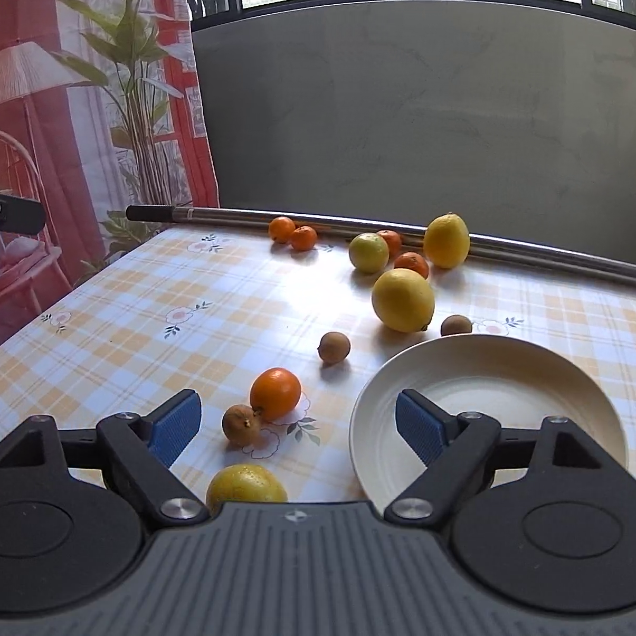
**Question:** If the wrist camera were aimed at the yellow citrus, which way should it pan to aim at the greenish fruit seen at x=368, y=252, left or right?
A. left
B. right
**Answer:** B. right

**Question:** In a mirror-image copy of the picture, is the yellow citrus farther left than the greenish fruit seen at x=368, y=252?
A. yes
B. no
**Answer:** B. no

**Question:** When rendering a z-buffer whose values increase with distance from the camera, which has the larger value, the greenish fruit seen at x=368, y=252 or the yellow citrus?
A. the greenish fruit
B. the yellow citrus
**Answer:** A. the greenish fruit

